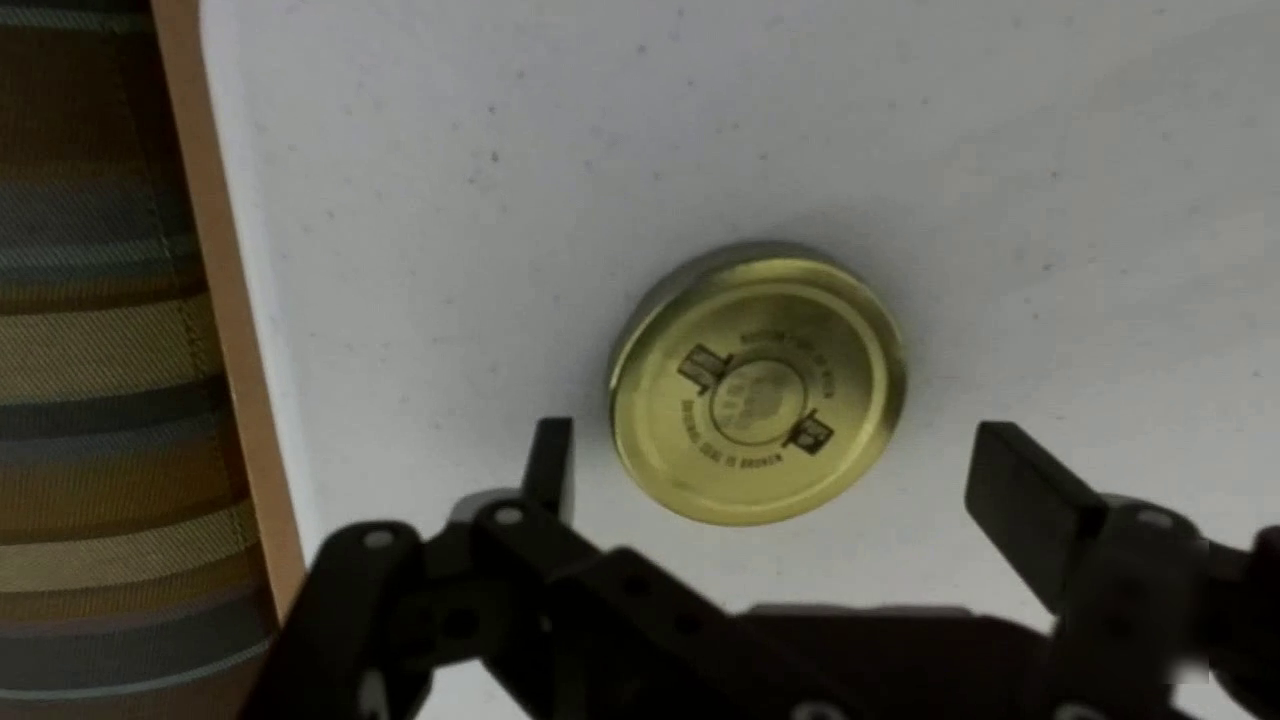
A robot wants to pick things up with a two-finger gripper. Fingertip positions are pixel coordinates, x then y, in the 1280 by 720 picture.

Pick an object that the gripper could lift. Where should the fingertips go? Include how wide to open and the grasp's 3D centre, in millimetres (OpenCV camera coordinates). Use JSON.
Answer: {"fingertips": [[585, 479], [931, 292]], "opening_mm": 90, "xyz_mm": [25, 6, 170]}

